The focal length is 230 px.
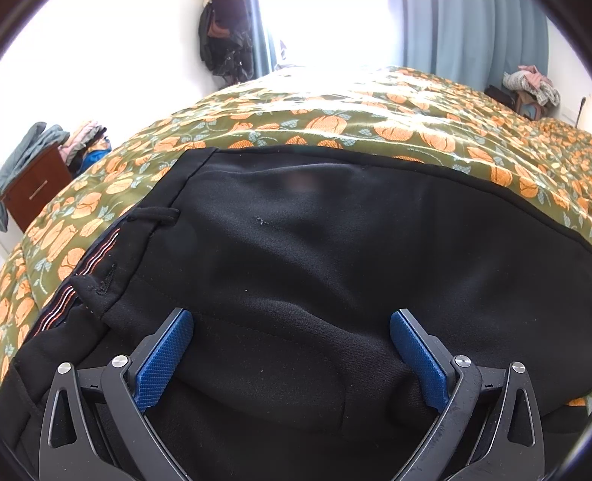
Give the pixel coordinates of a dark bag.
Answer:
(226, 41)

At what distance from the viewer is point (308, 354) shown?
0.286 feet

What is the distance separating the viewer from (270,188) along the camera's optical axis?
15.5cm

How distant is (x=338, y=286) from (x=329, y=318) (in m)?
0.017

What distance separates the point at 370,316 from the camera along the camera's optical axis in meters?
0.100

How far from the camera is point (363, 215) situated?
0.444 ft

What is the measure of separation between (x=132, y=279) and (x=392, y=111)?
1.304ft

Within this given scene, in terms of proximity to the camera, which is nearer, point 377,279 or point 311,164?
point 377,279

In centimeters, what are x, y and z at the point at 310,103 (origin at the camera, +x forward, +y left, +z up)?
(31.0, -2.3, 20.7)

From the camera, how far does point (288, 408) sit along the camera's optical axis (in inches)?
2.83

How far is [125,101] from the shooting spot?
1118 mm

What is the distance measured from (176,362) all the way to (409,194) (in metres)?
0.169

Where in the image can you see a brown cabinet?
[34,188]

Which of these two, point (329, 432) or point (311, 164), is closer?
point (329, 432)

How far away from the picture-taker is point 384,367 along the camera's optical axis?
0.079 metres

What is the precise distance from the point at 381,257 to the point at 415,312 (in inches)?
1.37

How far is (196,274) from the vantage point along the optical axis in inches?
4.43

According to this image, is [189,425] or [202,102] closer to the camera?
[189,425]

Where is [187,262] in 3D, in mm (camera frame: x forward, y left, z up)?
(117, 59, -12)
